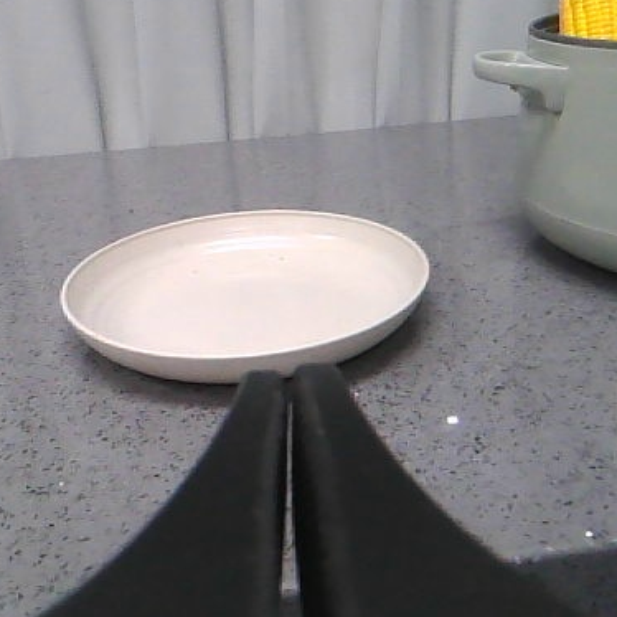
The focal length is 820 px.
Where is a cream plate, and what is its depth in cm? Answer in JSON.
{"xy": [218, 297], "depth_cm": 45.9}
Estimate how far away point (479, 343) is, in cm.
40.4
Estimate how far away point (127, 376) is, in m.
0.39
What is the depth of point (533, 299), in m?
0.45
